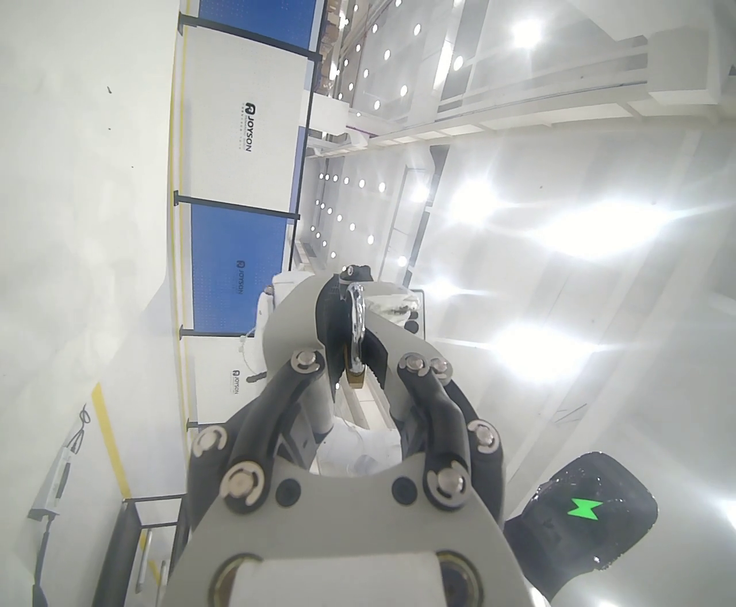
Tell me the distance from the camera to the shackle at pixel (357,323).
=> 0.12 m
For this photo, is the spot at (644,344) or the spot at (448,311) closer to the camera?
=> the spot at (644,344)
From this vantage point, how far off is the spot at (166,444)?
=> 2.89 m
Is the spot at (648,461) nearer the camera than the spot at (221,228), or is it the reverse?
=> the spot at (648,461)
